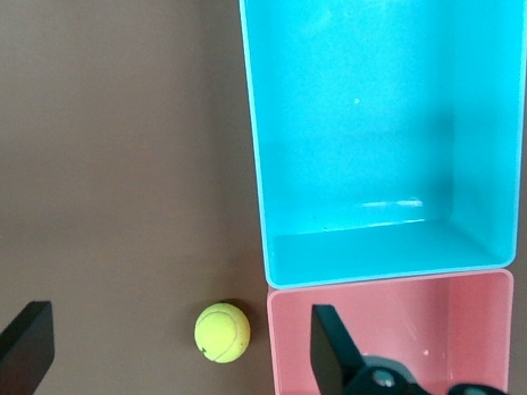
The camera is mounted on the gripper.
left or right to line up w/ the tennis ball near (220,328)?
right
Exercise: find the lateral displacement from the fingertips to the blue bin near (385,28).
19.7 centimeters to the right
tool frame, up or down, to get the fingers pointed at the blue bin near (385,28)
up
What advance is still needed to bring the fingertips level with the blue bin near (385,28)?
32.4 centimeters
